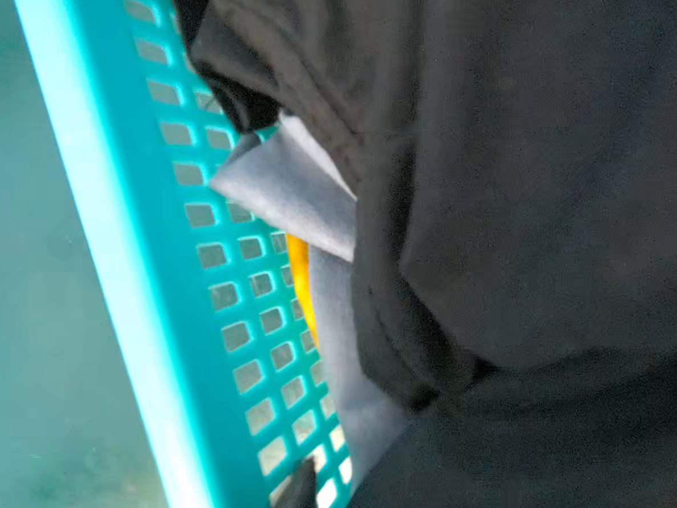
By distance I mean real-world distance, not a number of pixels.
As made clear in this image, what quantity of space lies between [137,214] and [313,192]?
39 mm

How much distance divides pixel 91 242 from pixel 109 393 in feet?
0.613

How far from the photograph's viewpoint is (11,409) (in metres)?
0.272

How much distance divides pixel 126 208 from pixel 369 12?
0.064m

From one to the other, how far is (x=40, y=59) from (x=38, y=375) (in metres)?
0.233

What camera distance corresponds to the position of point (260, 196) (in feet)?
0.339

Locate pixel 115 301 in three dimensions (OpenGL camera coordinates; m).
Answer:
(-0.048, -0.010, -0.092)

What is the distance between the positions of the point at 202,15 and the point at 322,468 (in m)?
0.122

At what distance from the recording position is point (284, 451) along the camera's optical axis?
111 millimetres

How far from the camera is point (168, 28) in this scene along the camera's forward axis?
112 mm

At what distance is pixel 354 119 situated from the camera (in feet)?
0.289

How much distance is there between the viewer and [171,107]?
10.6 cm

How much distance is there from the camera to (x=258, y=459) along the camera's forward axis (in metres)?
0.098

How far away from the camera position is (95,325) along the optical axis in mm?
242

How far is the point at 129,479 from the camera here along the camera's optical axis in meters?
0.243

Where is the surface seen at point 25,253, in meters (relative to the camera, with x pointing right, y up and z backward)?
(-0.182, -0.001, -0.256)

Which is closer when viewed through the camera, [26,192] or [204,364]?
[204,364]

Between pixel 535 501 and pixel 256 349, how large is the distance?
0.077 m

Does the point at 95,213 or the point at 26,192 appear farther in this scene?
the point at 26,192

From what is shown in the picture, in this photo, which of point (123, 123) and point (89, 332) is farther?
point (89, 332)

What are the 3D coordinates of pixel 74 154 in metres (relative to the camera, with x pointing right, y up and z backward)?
(-0.056, 0.020, -0.093)
